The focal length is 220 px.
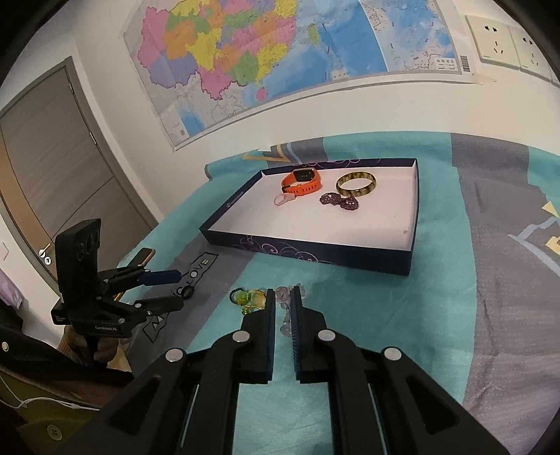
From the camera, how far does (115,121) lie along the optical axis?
33.04 inches

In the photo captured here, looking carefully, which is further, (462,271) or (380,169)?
(380,169)

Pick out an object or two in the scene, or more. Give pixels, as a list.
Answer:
- grey door [53,168]

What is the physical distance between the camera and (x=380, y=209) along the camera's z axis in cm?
24.5

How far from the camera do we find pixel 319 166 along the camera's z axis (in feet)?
1.139

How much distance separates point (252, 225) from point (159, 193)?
1.108 m

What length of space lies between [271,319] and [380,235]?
0.173 meters

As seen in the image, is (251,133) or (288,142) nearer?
(288,142)

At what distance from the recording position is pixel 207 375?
0.056m

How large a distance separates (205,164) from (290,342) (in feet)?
2.296

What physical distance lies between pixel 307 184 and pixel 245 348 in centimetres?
28.5

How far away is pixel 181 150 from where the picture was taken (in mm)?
712

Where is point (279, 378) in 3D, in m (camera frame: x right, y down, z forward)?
(-0.001, 0.108, 0.146)

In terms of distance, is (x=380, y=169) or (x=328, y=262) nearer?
(x=328, y=262)

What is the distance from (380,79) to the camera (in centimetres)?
25.8

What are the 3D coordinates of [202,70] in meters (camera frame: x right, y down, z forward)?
(-0.208, -0.455, 0.404)

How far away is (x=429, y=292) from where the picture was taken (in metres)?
0.146

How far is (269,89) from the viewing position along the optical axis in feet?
1.248
